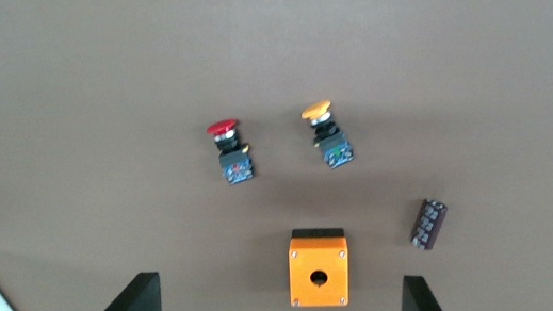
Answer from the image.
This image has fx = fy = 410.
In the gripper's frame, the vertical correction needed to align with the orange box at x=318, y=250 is 12 cm down.
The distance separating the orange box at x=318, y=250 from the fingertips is 35 cm.
